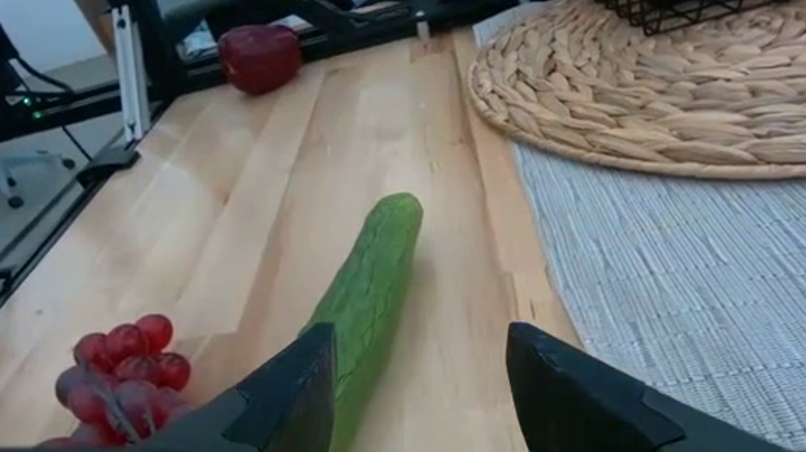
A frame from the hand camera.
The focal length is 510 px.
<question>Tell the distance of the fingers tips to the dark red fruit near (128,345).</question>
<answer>The dark red fruit near (128,345) is 16.1 centimeters away.</answer>
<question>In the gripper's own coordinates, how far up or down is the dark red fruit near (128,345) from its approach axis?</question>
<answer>The up/down move of the end effector in its own frame that lines it up with the dark red fruit near (128,345) is 5.7 centimeters down.</answer>
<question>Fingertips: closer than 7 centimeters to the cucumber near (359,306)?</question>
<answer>no</answer>
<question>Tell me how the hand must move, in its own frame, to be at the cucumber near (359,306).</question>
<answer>In the end effector's own frame, reaching the cucumber near (359,306) takes a move of 2.0 centimeters left, 3.9 centimeters down and 9.4 centimeters forward.</answer>
